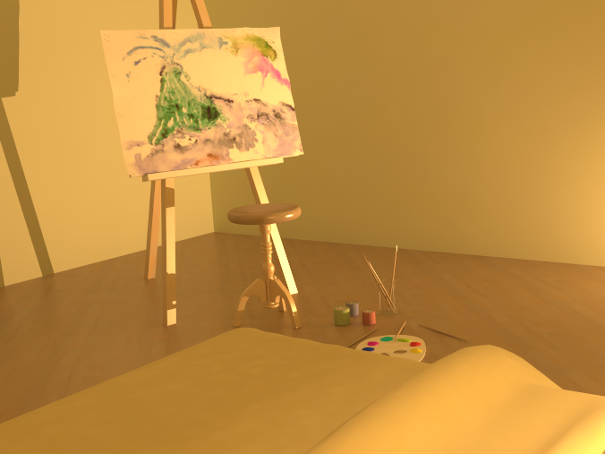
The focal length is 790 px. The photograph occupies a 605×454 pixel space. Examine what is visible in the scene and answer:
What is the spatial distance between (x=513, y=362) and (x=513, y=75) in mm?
3088

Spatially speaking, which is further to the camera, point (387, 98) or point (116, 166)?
point (116, 166)

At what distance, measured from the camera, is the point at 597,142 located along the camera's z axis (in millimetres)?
4388

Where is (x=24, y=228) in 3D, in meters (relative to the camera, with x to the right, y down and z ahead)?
(-1.77, 0.01, 5.00)

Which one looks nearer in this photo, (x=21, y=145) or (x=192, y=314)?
(x=192, y=314)

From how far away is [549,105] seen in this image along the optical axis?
451cm

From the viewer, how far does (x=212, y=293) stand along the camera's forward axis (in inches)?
175

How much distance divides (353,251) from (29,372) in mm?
2520

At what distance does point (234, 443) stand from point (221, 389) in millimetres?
291

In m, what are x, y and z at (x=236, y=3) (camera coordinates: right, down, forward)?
(-0.49, -1.65, 5.79)

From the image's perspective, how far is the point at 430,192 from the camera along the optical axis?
16.7ft

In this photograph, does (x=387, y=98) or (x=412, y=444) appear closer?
(x=412, y=444)

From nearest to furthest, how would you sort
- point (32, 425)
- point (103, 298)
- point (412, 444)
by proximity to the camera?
1. point (412, 444)
2. point (32, 425)
3. point (103, 298)

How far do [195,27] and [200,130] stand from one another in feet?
7.65

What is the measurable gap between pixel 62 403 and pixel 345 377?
2.16ft

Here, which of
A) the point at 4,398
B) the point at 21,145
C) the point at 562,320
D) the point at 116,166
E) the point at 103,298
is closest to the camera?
the point at 4,398

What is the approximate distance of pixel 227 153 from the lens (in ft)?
13.4

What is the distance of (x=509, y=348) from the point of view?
129 inches

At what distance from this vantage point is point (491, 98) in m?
4.71

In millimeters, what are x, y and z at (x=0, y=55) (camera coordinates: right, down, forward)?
(-1855, -1050, 4789)

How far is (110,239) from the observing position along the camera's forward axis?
5545 mm

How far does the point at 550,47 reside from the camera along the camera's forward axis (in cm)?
444

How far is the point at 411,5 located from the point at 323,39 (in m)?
0.71
